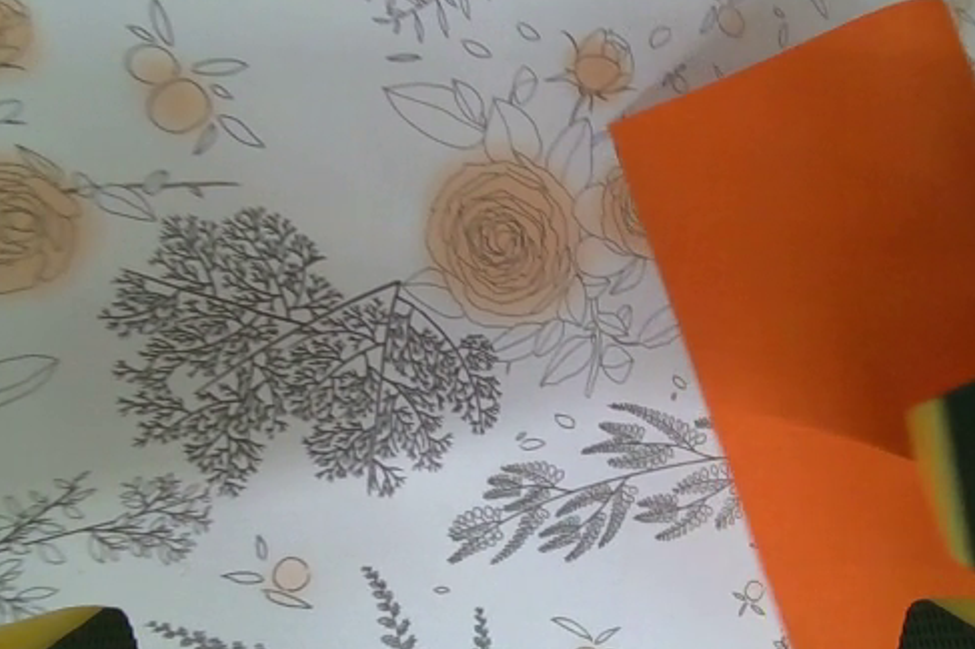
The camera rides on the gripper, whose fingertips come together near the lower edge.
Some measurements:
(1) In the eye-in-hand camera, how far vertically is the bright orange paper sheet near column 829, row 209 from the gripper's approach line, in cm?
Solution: up by 2.0 centimeters
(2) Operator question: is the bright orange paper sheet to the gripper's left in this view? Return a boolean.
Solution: false
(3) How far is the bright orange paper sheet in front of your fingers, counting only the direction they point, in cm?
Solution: 11.8 centimeters
